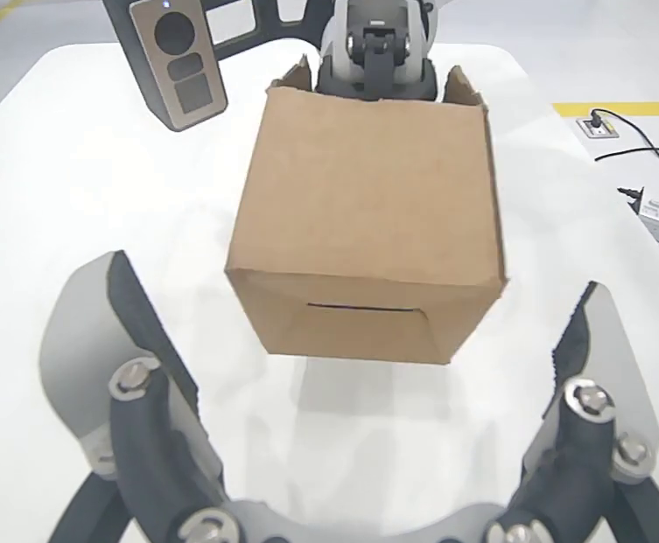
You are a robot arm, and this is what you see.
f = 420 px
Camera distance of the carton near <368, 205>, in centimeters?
12.7
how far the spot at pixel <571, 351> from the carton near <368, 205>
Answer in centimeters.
6.8
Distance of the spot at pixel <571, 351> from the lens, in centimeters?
9.5
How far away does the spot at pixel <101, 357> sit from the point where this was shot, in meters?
0.088
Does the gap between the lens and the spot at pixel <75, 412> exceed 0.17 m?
No
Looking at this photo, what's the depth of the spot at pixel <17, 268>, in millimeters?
302
